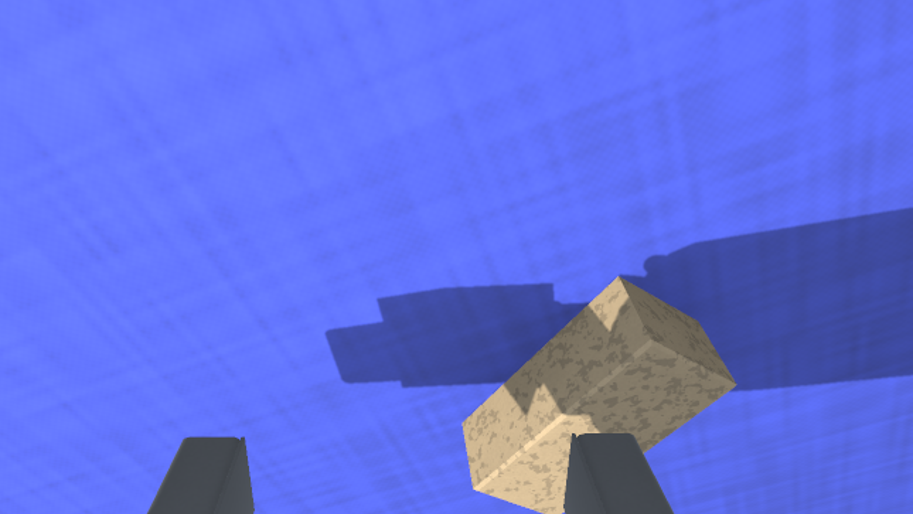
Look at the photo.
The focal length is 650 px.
**Robot self-check: advance 4.7 cm in gripper direction; still short of the box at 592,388?**
No.

**I want to know how far the point at 695,16 is from the camera.**
Around 11.7 cm.

**In this wrist-cam shot, should you move up or down to point straight at the point at 358,313?**
Up.

**what's the side-to-side gap from the fingers to the box**
Right 4.1 cm.

**Which way should you move, and how far in each direction, so you point directly at the point at 695,16?**
Right 5.1 cm, up 8.4 cm.

**Estimate the camera's range to the point at 358,313.**
Around 15.6 cm.

